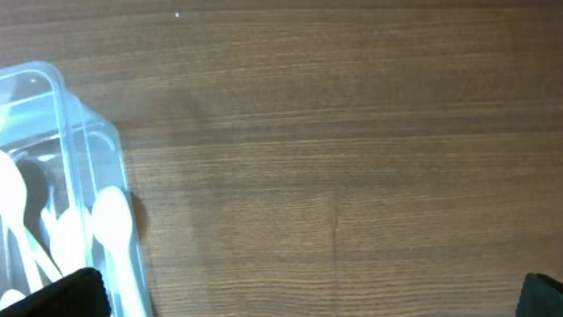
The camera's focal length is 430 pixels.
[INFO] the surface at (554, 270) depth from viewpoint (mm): 317
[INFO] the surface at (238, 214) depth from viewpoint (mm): 355
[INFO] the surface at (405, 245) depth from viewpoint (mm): 334
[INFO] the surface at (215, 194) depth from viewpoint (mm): 361
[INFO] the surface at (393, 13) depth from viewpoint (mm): 377
